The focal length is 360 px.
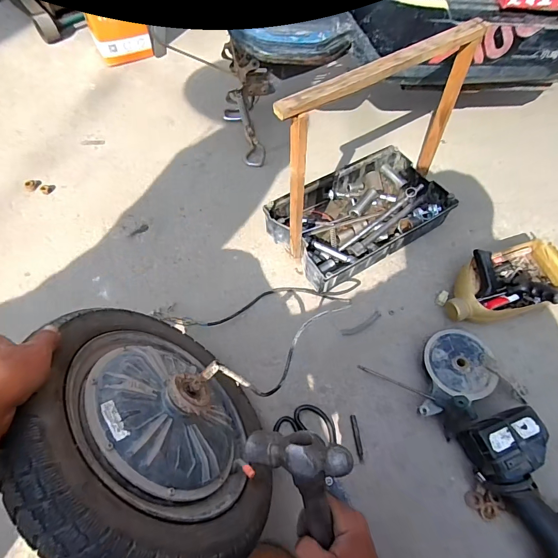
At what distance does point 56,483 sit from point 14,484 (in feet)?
0.098

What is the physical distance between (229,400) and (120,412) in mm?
209

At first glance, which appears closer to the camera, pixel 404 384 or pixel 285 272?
pixel 404 384

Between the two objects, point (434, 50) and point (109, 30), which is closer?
point (434, 50)

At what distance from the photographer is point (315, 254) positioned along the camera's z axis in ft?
2.449

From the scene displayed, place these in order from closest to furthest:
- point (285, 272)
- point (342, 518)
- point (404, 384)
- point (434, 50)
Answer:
point (342, 518) < point (434, 50) < point (404, 384) < point (285, 272)

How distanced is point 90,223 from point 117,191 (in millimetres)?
106

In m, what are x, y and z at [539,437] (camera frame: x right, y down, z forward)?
(0.380, 0.231, 0.521)

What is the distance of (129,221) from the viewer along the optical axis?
79.7cm

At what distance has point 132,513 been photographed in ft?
1.037

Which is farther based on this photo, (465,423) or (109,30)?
(109,30)

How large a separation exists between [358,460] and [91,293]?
1.913 ft

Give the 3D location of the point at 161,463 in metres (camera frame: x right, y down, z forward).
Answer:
(-0.122, 0.192, 0.371)

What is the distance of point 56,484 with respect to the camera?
288 mm

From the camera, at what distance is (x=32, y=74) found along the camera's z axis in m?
1.056

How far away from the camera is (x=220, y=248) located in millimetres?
782

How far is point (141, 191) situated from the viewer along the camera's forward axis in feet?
2.805

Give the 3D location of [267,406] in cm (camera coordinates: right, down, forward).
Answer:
(-1.9, 21.7, 60.5)

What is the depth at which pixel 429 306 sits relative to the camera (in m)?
0.708

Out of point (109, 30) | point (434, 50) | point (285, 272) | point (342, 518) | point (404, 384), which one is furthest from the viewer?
point (109, 30)

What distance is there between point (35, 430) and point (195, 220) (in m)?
0.578

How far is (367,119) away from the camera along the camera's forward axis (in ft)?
3.178

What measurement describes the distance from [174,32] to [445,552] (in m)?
1.412
